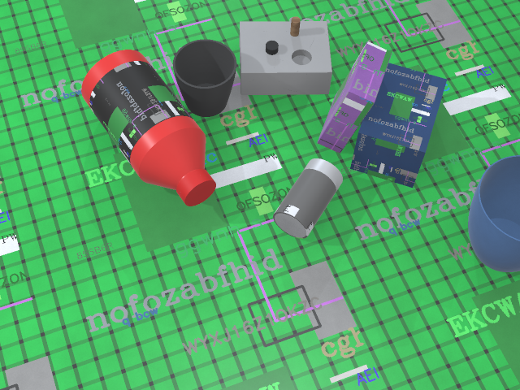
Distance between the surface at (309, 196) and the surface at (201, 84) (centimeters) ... 16.8
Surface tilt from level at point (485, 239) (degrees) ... 86
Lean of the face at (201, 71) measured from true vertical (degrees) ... 11
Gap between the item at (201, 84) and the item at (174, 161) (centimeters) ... 0.9
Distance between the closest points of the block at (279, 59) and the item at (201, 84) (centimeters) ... 0.7
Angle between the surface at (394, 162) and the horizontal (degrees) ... 90
